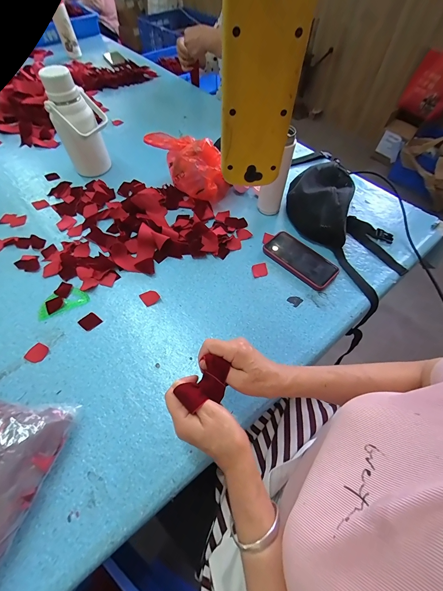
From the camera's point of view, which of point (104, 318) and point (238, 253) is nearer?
point (104, 318)

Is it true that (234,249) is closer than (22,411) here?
No

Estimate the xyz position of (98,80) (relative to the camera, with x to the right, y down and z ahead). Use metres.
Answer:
(-0.481, -0.841, 1.032)

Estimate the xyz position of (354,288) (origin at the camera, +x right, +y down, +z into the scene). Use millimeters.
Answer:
(279, -14, 555)

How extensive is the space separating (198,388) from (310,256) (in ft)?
1.283

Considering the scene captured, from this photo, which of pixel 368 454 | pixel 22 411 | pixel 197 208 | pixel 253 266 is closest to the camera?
pixel 368 454

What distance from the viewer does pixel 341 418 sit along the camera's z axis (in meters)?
0.304

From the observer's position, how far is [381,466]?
0.229 meters

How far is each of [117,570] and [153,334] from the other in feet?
1.303

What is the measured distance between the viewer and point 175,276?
0.573 m

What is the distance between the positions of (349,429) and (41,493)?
1.377ft

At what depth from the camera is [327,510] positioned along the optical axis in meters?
0.234

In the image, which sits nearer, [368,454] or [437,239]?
[368,454]

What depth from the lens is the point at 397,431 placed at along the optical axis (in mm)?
242

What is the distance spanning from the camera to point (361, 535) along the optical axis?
0.196m

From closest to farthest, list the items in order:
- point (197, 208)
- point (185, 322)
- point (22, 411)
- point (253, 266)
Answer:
point (22, 411), point (185, 322), point (253, 266), point (197, 208)

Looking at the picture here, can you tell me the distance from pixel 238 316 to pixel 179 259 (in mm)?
194

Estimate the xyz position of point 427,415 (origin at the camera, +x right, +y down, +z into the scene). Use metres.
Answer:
(0.184, 0.107, 0.235)

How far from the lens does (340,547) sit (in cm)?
20.3

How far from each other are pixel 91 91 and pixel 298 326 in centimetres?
119.9

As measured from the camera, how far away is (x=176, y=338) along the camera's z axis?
1.613 feet

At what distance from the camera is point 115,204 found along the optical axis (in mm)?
682

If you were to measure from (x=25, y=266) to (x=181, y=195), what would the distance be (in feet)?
1.310
